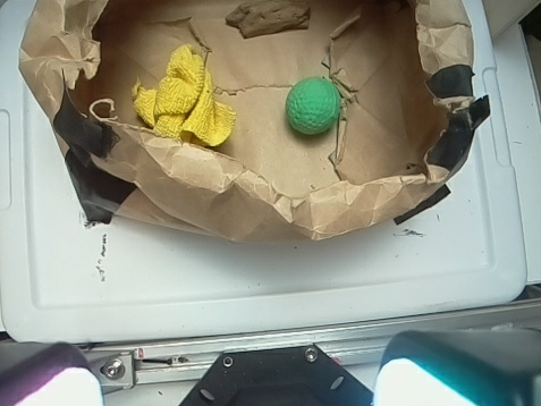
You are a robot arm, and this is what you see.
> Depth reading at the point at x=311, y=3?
~31.8 cm.
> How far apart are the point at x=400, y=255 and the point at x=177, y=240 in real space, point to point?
~17.6 cm.
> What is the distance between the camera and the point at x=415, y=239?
~30.6 cm.
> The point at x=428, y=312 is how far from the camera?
~29.8 cm.
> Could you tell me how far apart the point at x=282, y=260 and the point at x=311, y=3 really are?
~21.1 cm.
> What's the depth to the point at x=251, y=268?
~28.7 cm.
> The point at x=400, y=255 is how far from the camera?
~30.2 cm.
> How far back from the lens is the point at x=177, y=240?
~28.3 cm.
